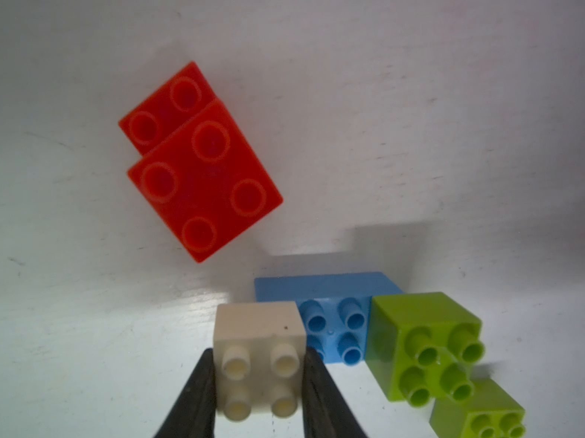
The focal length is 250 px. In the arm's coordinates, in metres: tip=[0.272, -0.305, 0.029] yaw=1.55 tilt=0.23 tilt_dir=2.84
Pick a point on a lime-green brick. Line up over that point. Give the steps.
Lime-green brick: at (484, 421)
Spot straight below the gripper: (261, 361)
Error right in the picture ≈ 0.105 m
Error up in the picture ≈ -0.043 m
Picture right, in the arm's axes = (cos(yaw), sin(yaw)) = (cos(1.55), sin(1.55)) = (0.021, 1.000)
Picture up, in the arm's axes = (-sin(yaw), cos(yaw)) = (-1.000, 0.021)
Move = error right × picture right + error up × picture up = 0.105 × (0.021, 1.000) + (-0.043) × (-1.000, 0.021) = (0.045, 0.104) m
Target = tip + move = (0.272, -0.305) + (0.045, 0.104) = (0.317, -0.201) m
Distance to move = √(0.045² + 0.104²) = 0.113 m
Lined up to begin with (within 0.02 m)? 0.113 ≥ 0.02, so no
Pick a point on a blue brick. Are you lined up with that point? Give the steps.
Blue brick: at (333, 298)
Spot straight below the gripper: (261, 361)
Error right in the picture ≈ 0.029 m
Error up in the picture ≈ 0.022 m
Picture right, in the arm's axes = (cos(yaw), sin(yaw)) = (cos(1.55), sin(1.55)) = (0.021, 1.000)
Picture up, in the arm's axes = (-sin(yaw), cos(yaw)) = (-1.000, 0.021)
Move = error right × picture right + error up × picture up = 0.029 × (0.021, 1.000) + 0.022 × (-1.000, 0.021) = (-0.021, 0.029) m
Target = tip + move = (0.272, -0.305) + (-0.021, 0.029) = (0.251, -0.276) m
Distance to move = √((-0.021)² + 0.029²) = 0.036 m
Lined up (within 0.02 m)? 0.036 ≥ 0.02, so no
